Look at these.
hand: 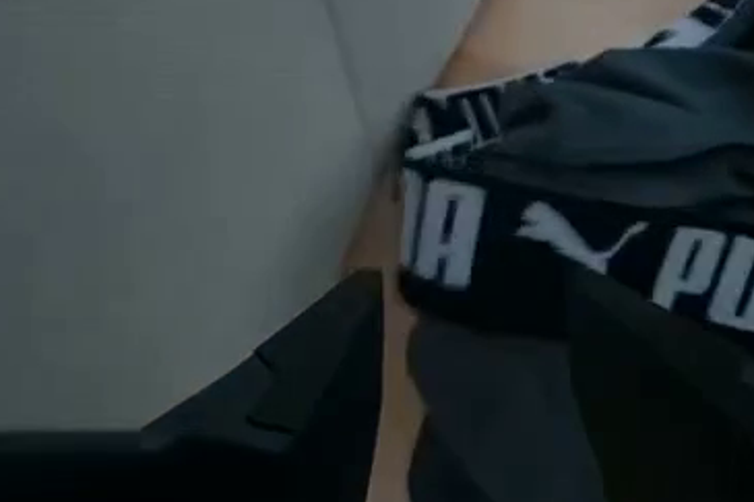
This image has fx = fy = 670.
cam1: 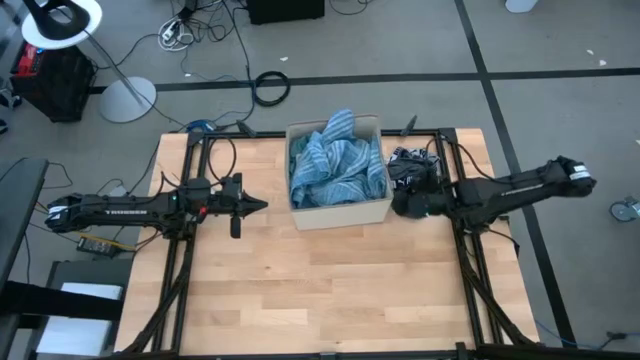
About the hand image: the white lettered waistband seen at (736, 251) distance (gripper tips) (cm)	9.4
